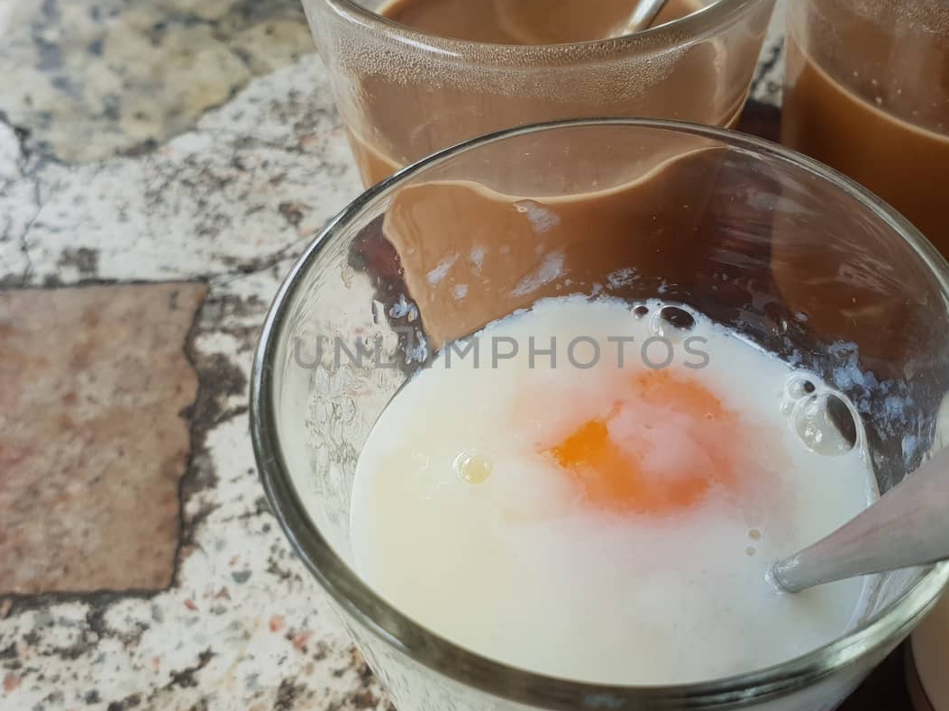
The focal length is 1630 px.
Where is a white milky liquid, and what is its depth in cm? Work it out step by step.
Position in the image: (606, 501)
Edge pixels: (356, 484), (858, 510)
Size in pixels = sqrt((858 - 356)**2 + (510 - 484)**2) = 503 px
Actual size ~ 6.8 cm
Distance = focal length * actual size / size in pixels = 1630 * 6.8 / 503 = 22.0 cm
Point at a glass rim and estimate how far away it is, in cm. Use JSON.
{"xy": [549, 684], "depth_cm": 16.8}
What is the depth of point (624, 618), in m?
0.205
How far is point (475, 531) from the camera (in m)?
0.218
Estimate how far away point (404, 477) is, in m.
0.225
